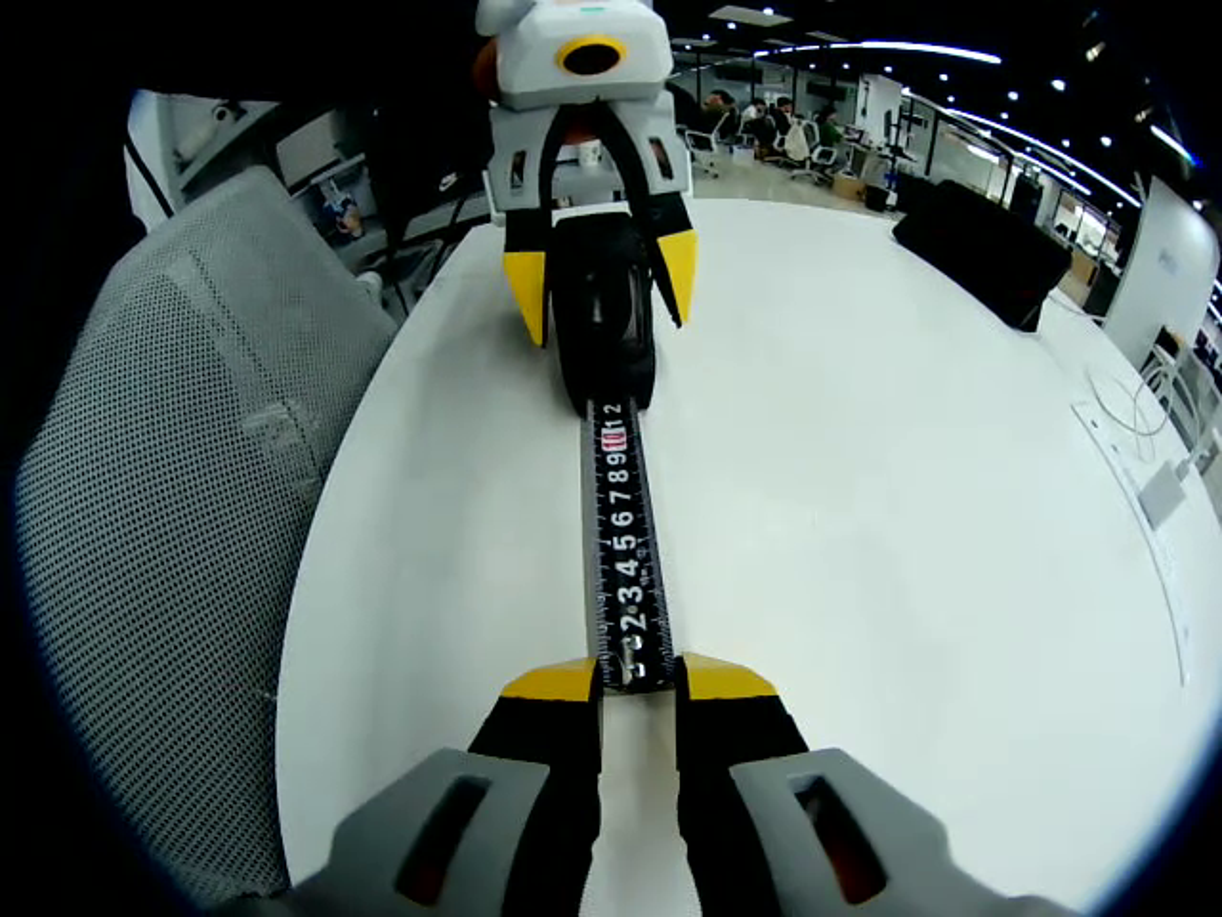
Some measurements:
the tape measure grasp width ... 22 millimeters
the tape measure depth from viewpoint ... 135 millimeters
